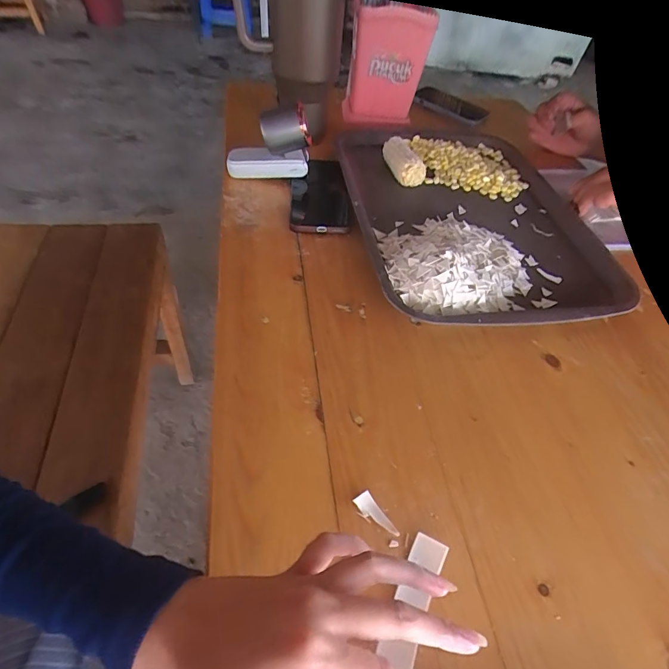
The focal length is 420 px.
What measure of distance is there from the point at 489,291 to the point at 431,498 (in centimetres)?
23.5

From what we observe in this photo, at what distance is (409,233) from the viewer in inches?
20.56

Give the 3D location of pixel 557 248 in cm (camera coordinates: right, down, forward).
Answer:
(28.2, -10.8, 52.8)

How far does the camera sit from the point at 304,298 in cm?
43.8

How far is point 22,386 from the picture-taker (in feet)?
1.935

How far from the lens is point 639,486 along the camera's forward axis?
337 millimetres

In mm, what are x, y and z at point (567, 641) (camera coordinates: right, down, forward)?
(148, 195, 266)

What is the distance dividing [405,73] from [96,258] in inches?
24.57

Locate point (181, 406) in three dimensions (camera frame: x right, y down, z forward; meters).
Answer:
(-0.414, 0.196, 1.129)

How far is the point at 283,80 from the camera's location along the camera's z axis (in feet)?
1.941

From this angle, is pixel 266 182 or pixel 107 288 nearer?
pixel 266 182

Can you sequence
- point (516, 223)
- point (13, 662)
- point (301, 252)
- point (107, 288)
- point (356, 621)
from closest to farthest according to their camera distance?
point (356, 621) < point (13, 662) < point (301, 252) < point (516, 223) < point (107, 288)

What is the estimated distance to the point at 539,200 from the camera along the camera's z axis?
23.56 inches

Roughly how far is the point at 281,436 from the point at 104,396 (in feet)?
1.275

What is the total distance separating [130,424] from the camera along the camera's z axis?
576 millimetres

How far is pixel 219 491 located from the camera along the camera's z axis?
307 mm

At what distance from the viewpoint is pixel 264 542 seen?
283 mm

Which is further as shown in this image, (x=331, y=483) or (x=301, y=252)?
(x=301, y=252)

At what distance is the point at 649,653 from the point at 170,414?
41.44 inches

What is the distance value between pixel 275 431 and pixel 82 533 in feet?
0.464

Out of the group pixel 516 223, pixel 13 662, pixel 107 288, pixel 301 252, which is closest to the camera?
pixel 13 662

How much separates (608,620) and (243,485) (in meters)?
0.263

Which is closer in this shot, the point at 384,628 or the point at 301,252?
the point at 384,628
